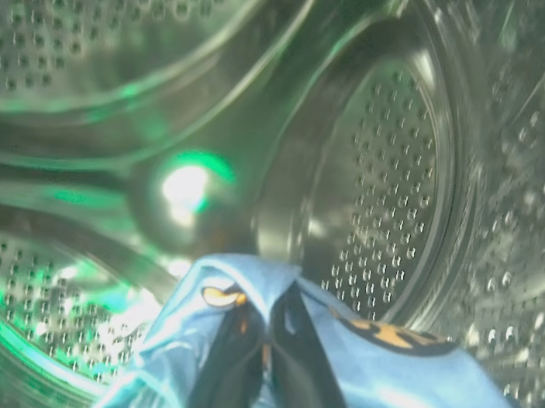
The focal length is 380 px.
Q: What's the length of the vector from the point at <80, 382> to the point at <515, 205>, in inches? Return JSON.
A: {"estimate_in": 16.4}
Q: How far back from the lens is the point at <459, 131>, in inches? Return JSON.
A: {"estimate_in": 12.6}
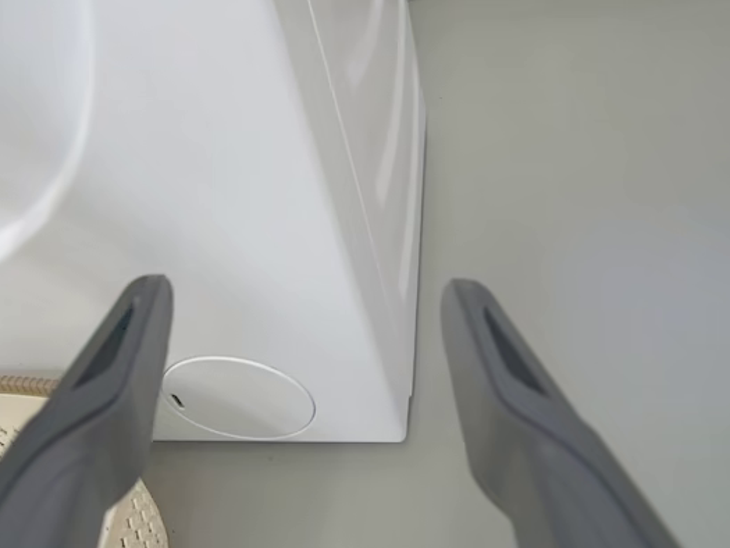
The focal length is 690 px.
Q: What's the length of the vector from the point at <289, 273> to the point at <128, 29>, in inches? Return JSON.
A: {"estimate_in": 6.3}
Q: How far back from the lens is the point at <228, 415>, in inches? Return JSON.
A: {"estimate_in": 19.6}
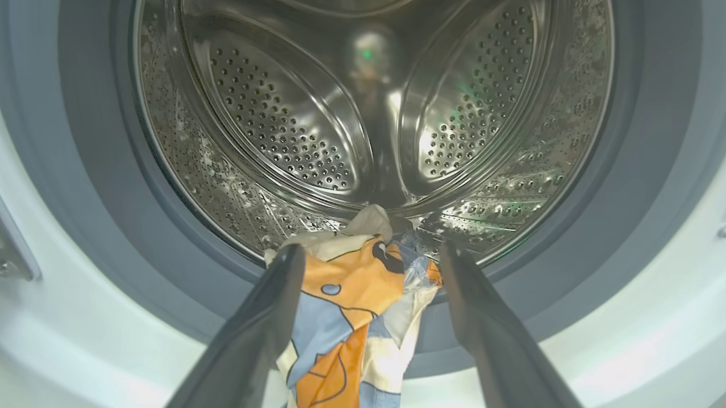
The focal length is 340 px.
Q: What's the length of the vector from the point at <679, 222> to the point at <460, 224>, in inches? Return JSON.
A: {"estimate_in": 13.8}
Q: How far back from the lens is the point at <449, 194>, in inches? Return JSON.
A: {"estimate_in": 23.1}
